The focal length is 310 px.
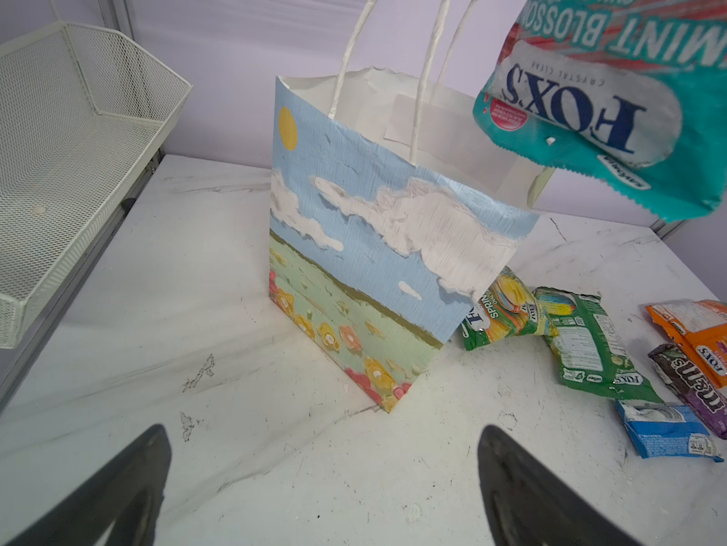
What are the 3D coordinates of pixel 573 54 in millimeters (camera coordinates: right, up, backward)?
(93, 92, -149)

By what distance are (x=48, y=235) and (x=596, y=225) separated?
3.195 ft

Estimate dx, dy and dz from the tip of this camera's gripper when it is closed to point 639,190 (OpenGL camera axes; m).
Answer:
(0.126, 0.082, -0.048)

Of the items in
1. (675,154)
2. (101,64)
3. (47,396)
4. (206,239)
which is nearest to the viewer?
(675,154)

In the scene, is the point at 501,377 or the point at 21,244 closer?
the point at 21,244

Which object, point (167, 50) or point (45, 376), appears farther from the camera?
point (167, 50)

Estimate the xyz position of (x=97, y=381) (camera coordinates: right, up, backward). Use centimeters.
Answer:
(-29.0, -11.0, -30.0)

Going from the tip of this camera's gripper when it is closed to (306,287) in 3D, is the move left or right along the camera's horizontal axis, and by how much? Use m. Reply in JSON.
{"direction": "left", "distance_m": 0.053}

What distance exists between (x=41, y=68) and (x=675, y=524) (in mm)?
827

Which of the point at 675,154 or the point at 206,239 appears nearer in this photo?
the point at 675,154

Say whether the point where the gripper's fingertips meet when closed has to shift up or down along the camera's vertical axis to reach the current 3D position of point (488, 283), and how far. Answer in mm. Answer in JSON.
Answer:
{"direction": "up", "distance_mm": 44}

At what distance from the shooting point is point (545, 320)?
1.561 ft

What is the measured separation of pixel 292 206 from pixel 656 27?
9.13 inches

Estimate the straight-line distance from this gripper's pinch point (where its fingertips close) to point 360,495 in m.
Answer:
0.27

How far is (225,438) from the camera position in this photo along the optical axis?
304mm

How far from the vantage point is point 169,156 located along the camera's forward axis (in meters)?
0.56

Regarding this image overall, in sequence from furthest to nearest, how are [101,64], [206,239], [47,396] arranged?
[206,239] → [101,64] → [47,396]

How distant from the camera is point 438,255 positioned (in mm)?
217

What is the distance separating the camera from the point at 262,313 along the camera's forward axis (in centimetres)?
40.4

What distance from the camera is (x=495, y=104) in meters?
0.19

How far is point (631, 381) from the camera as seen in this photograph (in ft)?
1.54

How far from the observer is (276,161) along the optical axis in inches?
10.37

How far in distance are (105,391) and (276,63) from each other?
52.1 centimetres

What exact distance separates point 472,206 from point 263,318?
0.31m

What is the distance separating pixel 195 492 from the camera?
27.1cm

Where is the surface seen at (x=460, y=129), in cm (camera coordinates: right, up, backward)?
(9.3, 13.3, -31.7)

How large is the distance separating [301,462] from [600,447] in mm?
367
